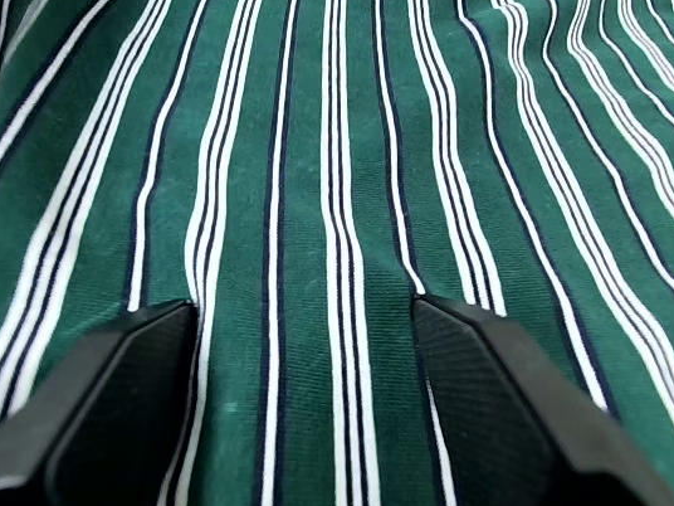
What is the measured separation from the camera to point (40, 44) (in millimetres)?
129

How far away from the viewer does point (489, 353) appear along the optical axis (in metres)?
0.07

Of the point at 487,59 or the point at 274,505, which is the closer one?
the point at 274,505

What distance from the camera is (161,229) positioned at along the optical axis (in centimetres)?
10.9

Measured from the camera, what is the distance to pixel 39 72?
124 mm

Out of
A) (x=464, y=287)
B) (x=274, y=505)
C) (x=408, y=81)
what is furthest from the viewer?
(x=408, y=81)

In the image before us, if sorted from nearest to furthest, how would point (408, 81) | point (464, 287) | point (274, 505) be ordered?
point (274, 505)
point (464, 287)
point (408, 81)

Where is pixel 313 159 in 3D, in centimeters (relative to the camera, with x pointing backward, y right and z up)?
(-13.0, -0.8, 3.2)

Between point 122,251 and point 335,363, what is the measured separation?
66mm

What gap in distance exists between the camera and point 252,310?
0.10m

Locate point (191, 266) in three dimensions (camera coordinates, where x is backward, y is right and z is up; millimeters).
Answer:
(-105, -41, -4)

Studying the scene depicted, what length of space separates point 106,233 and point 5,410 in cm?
4.9

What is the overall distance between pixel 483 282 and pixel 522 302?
0.01 m

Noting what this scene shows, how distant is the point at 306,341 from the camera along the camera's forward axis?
0.314 ft

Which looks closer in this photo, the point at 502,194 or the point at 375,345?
the point at 375,345

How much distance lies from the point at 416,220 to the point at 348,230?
23mm

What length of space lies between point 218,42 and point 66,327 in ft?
0.42

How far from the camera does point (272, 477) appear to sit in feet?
0.27

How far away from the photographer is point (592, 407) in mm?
59

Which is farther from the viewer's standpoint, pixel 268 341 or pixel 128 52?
pixel 128 52

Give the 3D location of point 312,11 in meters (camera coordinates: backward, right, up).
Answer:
(-0.174, -0.011, 0.108)

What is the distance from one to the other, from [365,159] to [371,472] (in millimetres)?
95

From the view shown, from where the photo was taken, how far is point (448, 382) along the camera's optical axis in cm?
8.2
